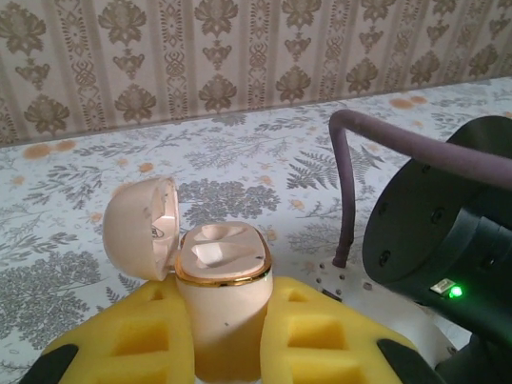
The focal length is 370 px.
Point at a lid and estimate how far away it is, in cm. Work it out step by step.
Pixel: (142, 214)
Edge pixels: (140, 181), (140, 277)
Size in the image = 277 − 181 = 96 px
Actual size ≈ 2.1 cm
Distance = focal length × actual size ÷ size in the image = 370 × 2.1 ÷ 96 = 8.1 cm
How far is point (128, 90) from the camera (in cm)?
60.9
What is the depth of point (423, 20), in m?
0.670
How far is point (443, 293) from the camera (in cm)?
11.7
